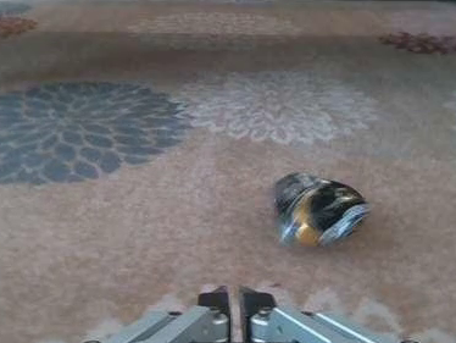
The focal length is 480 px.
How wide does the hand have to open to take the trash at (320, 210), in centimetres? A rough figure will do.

8 cm

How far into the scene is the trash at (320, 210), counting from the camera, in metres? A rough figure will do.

0.44 m

